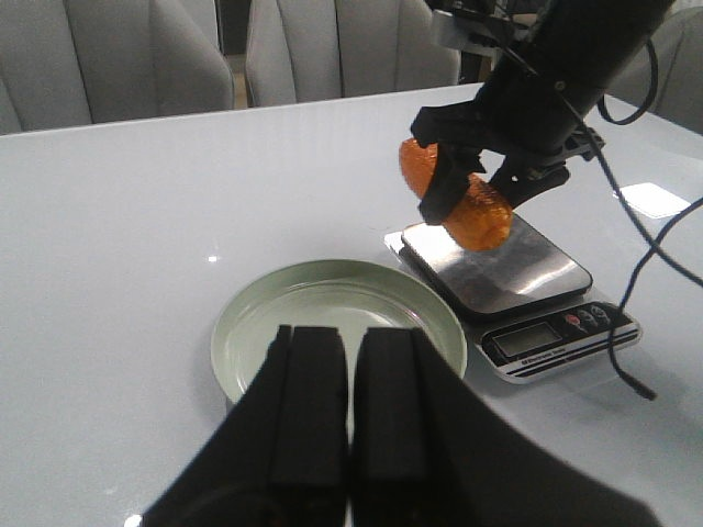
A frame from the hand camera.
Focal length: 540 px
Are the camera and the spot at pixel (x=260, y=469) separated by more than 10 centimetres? no
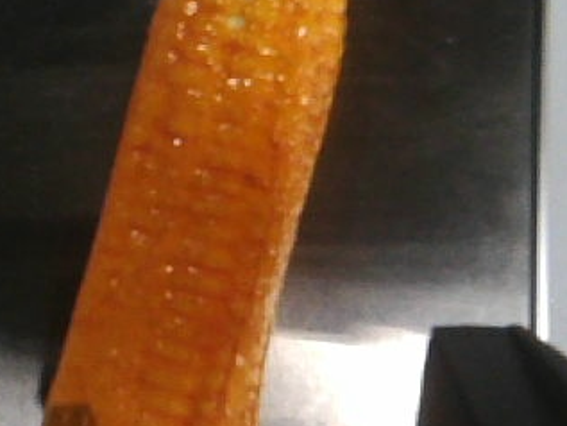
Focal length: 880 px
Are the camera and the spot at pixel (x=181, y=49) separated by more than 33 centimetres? no
